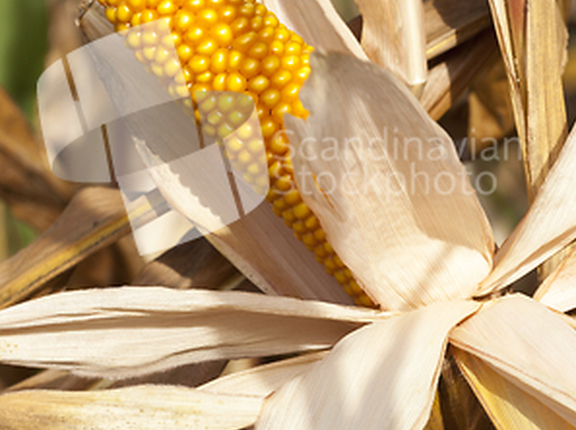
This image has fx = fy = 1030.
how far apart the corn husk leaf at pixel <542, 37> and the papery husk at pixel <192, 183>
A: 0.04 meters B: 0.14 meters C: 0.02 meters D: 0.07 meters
B

